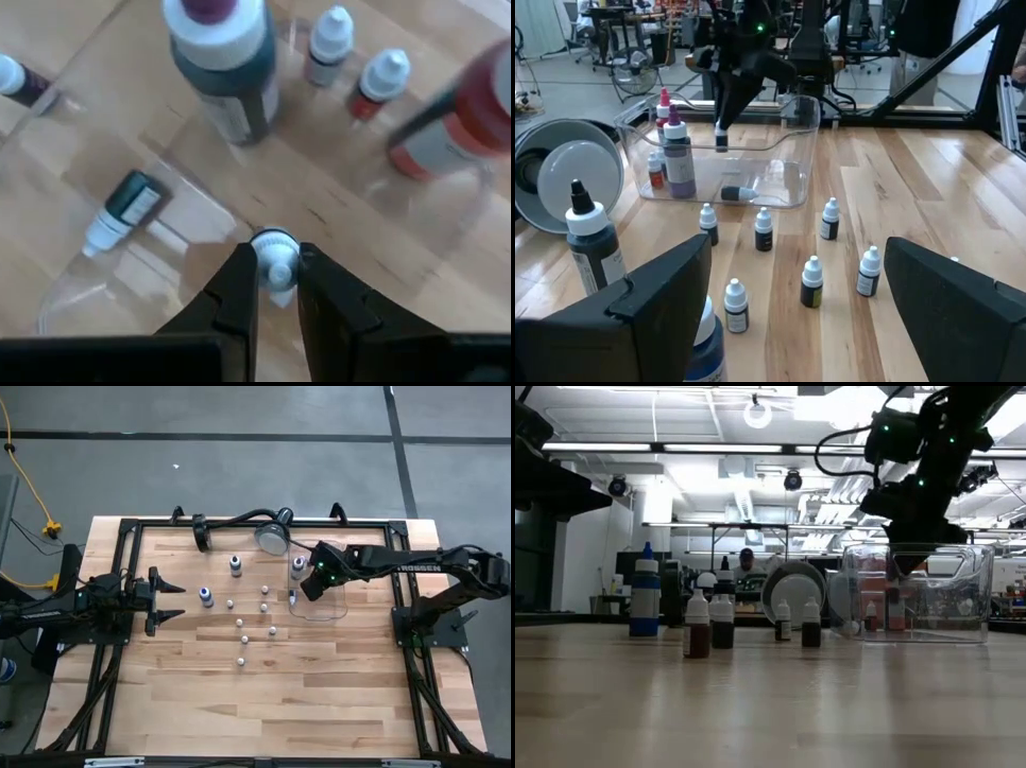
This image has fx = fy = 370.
Tell me how far into the scene the spot at pixel (186, 22) sits, measured from the camera. Tell me briefly.
Estimated at 0.099 meters.

Now determine: the spot at pixel (24, 363) or the small bottle @ (274, 259), which is farther from the camera? Tell me briefly.
Probably the small bottle @ (274, 259).

Would the spot at pixel (401, 95) be more than 0.09 meters from the camera in this shot? Yes or no?
Yes.

